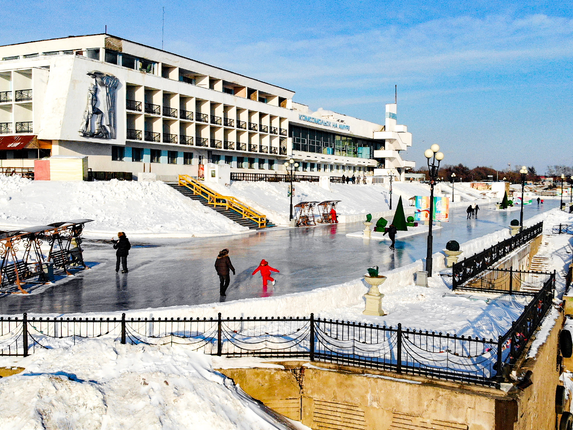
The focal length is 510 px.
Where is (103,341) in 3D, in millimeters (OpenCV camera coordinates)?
(-3100, 2145, 8573)

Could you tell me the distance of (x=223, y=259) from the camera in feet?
41.6

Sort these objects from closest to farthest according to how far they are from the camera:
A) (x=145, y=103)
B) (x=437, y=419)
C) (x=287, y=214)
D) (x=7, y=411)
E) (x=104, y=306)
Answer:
(x=7, y=411) → (x=437, y=419) → (x=104, y=306) → (x=287, y=214) → (x=145, y=103)

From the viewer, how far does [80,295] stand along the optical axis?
41.3 feet

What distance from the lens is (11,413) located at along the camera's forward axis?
21.6 feet

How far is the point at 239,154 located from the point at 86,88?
2033cm

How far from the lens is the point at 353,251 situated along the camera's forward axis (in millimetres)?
21121

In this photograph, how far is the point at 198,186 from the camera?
35319mm

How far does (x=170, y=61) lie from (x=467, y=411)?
41.2m

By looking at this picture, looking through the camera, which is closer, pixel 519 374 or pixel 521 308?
pixel 519 374

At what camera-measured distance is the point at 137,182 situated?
31.7 m

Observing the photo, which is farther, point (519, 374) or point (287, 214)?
point (287, 214)

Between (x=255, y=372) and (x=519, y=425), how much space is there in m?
4.26

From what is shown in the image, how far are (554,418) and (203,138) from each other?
39.0 metres

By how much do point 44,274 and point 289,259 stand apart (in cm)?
823

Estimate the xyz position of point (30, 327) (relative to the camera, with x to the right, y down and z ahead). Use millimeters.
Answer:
(-4915, 2154, 9728)

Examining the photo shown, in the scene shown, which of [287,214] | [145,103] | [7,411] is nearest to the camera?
[7,411]

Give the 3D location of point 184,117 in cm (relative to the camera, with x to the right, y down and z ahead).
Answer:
(-897, -862, 4479)

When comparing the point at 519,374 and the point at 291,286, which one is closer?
the point at 519,374

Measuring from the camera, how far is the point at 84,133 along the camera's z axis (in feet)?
114

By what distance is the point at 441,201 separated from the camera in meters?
36.3

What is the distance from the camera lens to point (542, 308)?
39.2 ft

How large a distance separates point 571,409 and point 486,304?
3.91 meters
